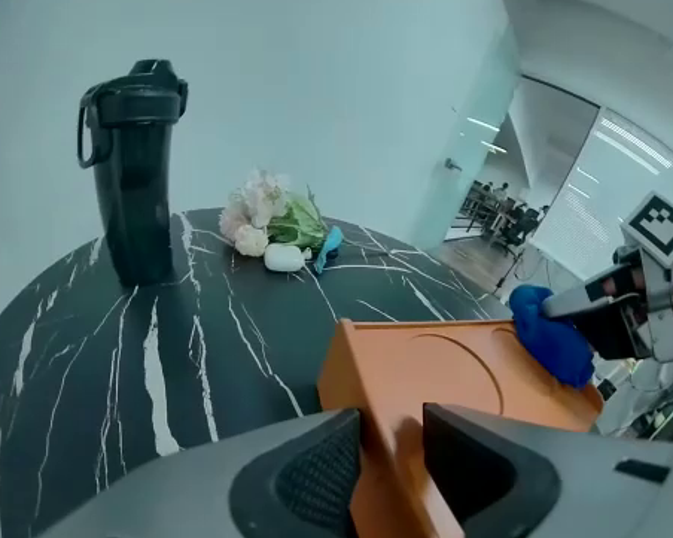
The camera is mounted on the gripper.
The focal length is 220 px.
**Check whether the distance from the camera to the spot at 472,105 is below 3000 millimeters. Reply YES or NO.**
YES.

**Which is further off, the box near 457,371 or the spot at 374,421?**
The box near 457,371 is the more distant one.

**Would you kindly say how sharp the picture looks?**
Slightly soft and blurry

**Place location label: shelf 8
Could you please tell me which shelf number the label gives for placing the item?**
Shelf 8

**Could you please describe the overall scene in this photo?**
A dark round table with white marble-like veins holds a dark bottle, a bunch of flowers and an orange box-like object. Gripper fingers reach in from the bottom edge, and another robotic gripper on the right is at a bright blue item. Behind the table are a pale wall and an open doorway leading to an office area.

